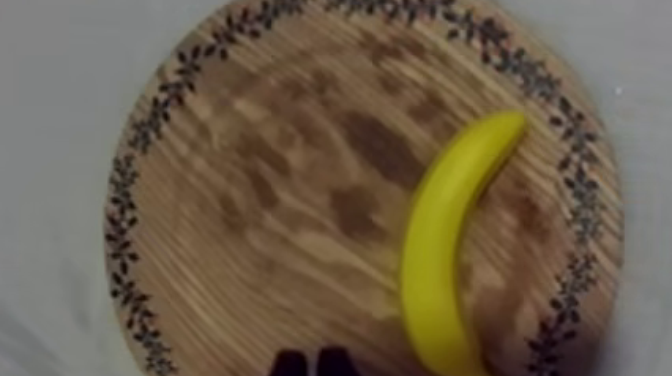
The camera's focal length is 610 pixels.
Question: Order the point at <18, 75> and the wooden board located at <238, 172> by distance to the camera: which is closest?
Answer: It's the wooden board located at <238, 172>.

Question: What's the depth to the banana located at <429, 258>?
Answer: It's roughly 0.304 m from the lens.

Question: Which is farther away in this picture, the point at <191, 89> or the point at <510, 353>?
Answer: Farther: the point at <191, 89>

Question: From the camera, how far is the point at <354, 310>?
Answer: About 0.349 m.

